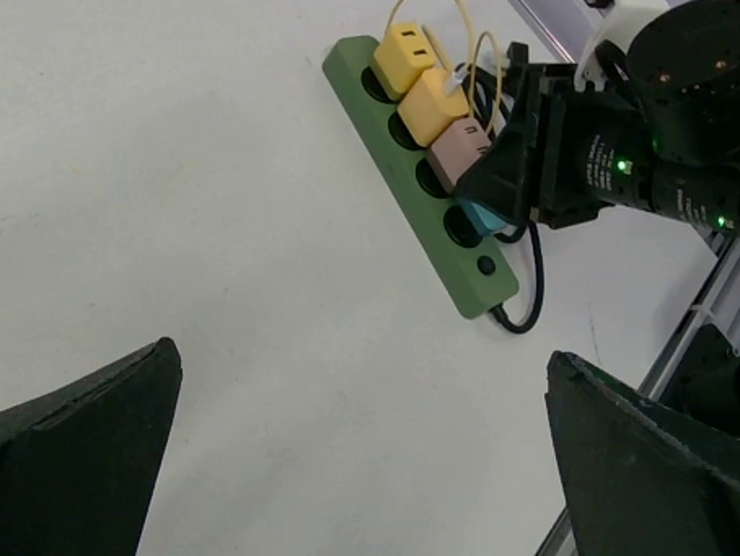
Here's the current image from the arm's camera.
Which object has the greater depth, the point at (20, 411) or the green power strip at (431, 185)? the green power strip at (431, 185)
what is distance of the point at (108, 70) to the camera 44.9 cm
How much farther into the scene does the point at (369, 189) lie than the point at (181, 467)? 14.1 cm
